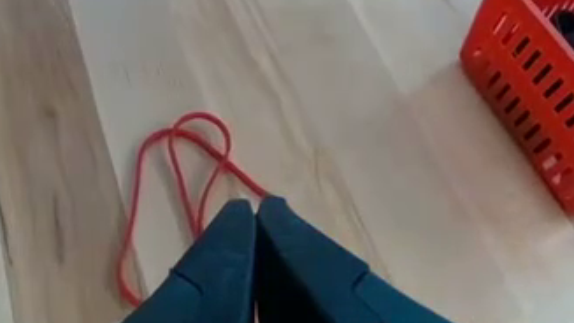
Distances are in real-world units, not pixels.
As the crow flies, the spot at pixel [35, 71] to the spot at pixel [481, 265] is 19.3 cm.
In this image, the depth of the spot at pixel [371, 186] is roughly 23.9 cm.
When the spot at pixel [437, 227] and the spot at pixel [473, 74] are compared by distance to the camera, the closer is the spot at pixel [437, 227].
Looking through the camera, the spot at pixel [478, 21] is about 26.2 cm away.
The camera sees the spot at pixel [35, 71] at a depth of 21.8 cm.
